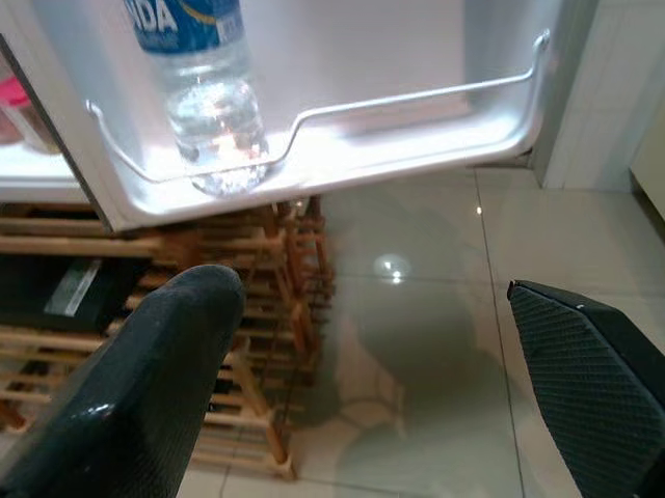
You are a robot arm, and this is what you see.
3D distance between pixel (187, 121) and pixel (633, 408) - 25.8cm
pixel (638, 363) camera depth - 6.4cm
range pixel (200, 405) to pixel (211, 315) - 1.7cm
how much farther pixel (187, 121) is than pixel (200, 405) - 17.8cm
